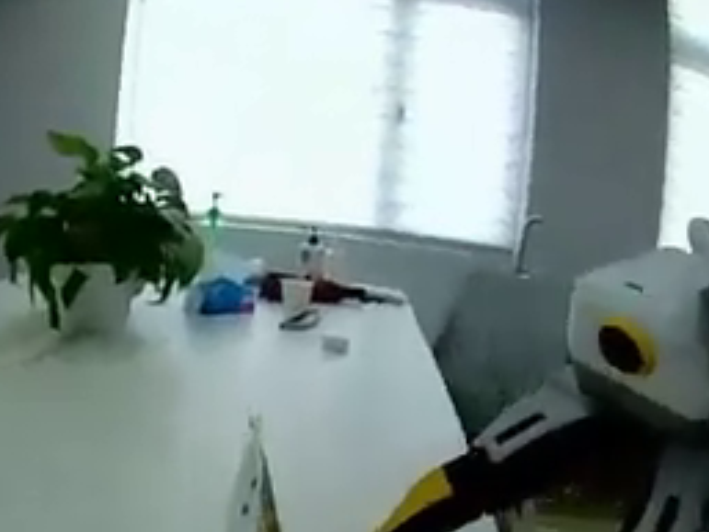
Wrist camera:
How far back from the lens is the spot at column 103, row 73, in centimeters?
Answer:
241.0 cm
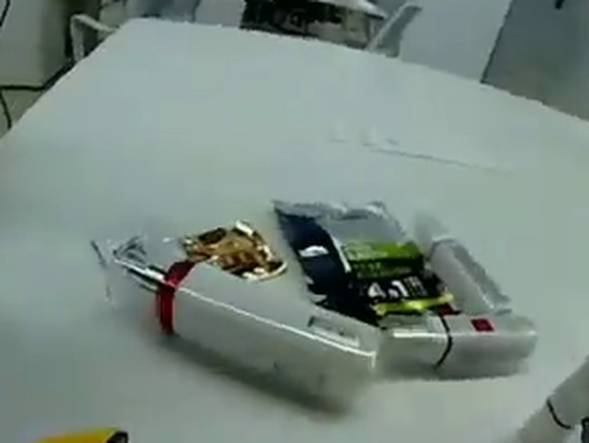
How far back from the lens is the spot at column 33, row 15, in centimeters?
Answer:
186.9 cm
